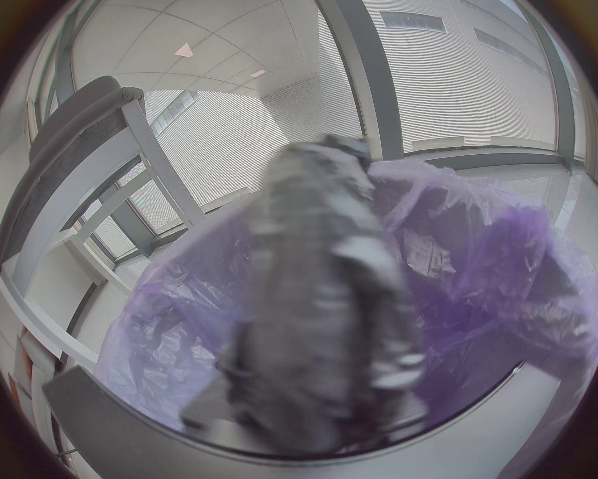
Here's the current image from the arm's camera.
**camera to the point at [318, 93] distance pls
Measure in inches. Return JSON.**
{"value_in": 16.0}

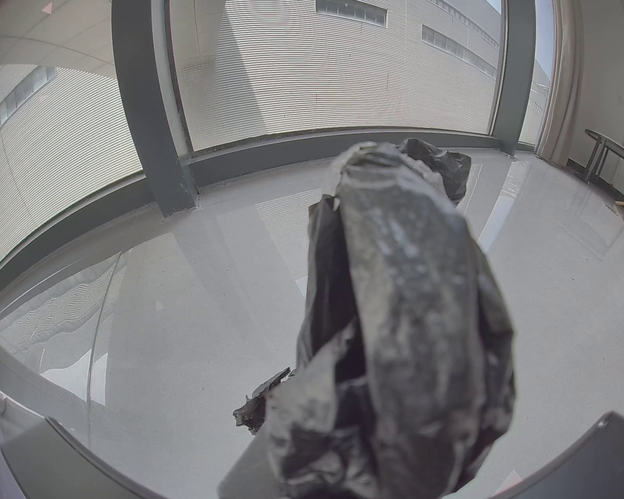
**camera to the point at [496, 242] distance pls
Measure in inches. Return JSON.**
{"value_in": 8.5}

